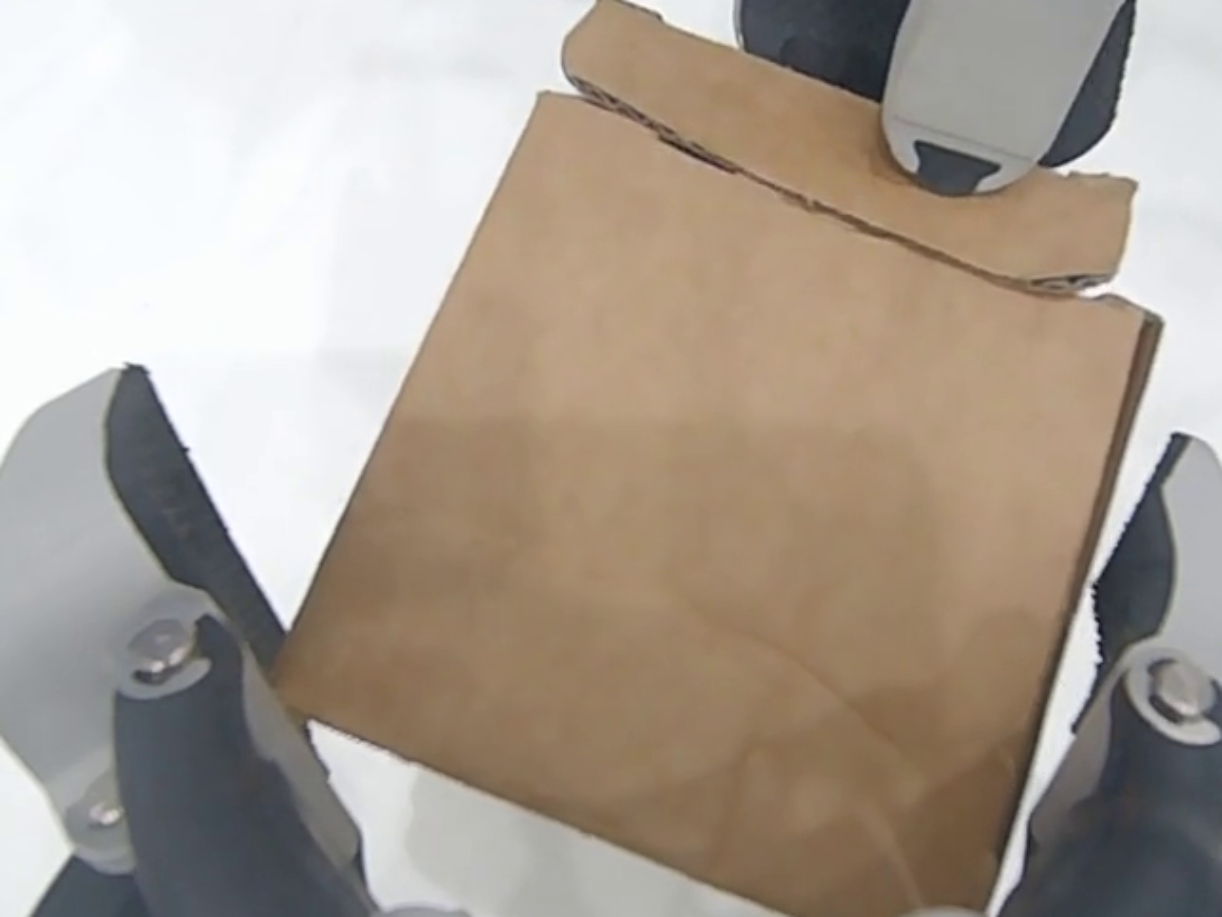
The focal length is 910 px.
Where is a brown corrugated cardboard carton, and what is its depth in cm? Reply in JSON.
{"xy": [714, 543], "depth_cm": 9.8}
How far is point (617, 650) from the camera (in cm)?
9.4
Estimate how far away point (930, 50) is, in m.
0.098
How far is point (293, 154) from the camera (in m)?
0.198
